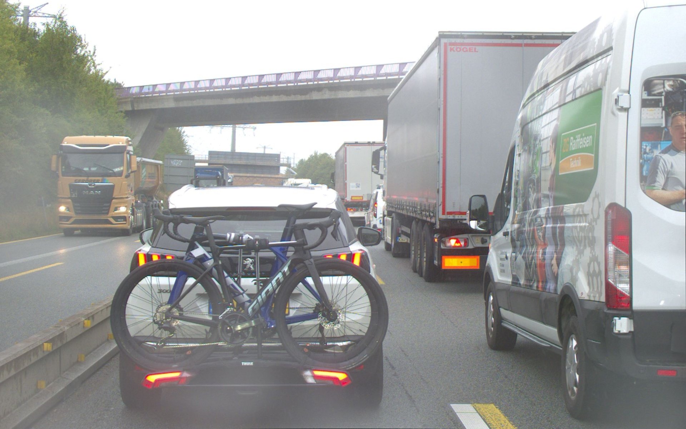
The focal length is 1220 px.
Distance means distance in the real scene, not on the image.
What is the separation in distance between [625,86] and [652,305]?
129cm

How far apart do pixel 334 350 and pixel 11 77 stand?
52.3 meters

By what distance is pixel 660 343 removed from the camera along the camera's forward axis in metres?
7.06

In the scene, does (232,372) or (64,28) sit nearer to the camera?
(232,372)

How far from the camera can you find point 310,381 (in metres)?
7.16

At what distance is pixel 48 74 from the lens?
68.7 meters

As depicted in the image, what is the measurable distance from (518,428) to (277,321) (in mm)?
1955

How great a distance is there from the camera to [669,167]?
7.09m

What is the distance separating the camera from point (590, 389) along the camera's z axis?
7.93 metres

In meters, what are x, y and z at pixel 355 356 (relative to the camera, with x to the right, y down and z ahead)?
(0.08, 0.85, 7.17)

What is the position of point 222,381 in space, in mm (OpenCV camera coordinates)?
(-688, 986, 7115)

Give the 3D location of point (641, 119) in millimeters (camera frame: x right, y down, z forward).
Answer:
(1762, -529, 7159)

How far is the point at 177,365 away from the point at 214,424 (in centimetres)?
42

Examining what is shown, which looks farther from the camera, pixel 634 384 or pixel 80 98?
pixel 80 98

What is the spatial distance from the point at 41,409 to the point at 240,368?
166 centimetres

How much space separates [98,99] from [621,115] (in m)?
71.2

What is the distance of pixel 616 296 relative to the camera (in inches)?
284

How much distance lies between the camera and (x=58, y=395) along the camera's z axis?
27.5 ft

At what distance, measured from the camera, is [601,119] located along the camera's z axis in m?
7.62

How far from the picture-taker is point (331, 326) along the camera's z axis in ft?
24.0
